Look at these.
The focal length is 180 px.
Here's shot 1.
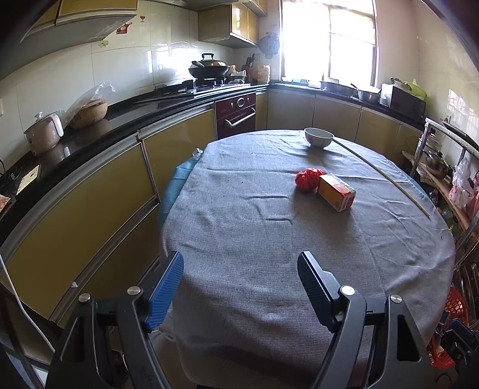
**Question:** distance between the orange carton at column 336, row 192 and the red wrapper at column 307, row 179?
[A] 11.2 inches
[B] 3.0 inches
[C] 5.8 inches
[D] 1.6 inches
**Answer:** B

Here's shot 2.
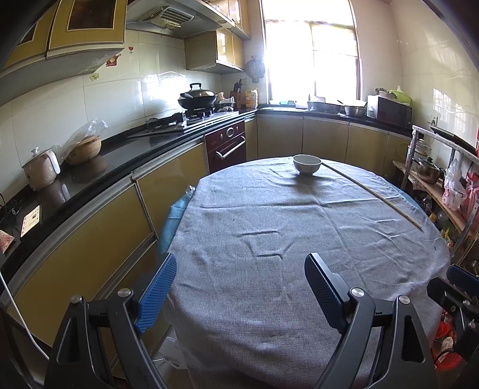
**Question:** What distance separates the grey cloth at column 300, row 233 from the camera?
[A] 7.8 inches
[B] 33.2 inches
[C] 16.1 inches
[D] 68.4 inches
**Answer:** C

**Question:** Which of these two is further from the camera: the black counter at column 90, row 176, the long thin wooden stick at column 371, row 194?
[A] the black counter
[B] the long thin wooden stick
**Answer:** B

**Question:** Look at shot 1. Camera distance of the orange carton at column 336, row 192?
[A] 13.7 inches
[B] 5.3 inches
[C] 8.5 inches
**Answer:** A

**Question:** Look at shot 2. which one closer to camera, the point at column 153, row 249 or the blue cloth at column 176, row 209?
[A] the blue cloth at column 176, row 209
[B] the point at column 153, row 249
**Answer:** A

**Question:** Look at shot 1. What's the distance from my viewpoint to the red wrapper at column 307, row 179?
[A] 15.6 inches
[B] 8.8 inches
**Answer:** A

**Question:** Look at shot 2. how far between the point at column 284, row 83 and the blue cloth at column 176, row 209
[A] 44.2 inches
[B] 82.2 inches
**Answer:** B

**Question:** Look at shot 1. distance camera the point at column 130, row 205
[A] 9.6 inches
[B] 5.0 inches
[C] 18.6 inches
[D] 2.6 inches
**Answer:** C

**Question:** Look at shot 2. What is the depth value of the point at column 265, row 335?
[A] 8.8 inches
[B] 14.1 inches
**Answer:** A

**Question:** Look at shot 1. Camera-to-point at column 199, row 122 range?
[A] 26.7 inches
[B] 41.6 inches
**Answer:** A

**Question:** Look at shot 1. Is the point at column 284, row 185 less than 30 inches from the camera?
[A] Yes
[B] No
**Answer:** A

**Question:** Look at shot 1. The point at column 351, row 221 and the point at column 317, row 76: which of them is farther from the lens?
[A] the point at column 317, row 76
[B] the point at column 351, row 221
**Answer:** A

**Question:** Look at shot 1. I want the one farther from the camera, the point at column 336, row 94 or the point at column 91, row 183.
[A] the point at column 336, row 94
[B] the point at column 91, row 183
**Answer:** A

